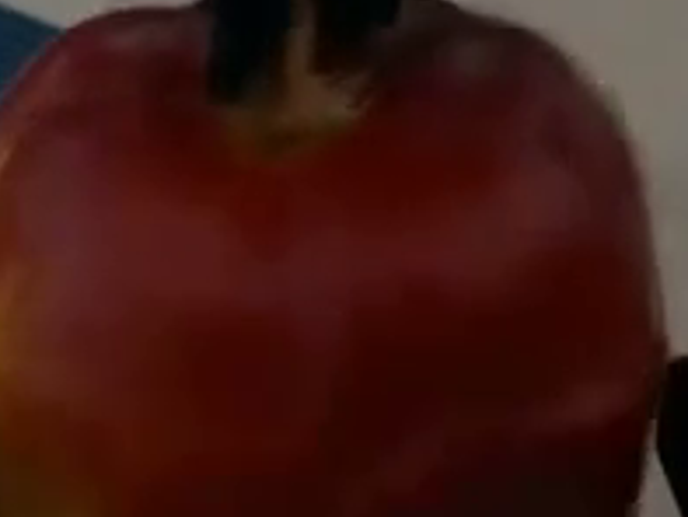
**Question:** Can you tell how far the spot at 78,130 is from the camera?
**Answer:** 9.9 centimetres.

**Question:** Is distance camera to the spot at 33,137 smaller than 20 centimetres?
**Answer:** Yes.

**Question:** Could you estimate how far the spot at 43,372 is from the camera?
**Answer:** 9.3 centimetres.

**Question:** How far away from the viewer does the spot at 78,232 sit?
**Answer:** 9.4 centimetres.

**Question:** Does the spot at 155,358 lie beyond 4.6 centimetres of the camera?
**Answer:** Yes.

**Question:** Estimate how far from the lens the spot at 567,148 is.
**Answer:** 10.1 centimetres.

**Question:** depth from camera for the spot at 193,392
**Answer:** 9.1 centimetres.

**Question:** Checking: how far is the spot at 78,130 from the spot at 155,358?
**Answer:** 2.3 centimetres.

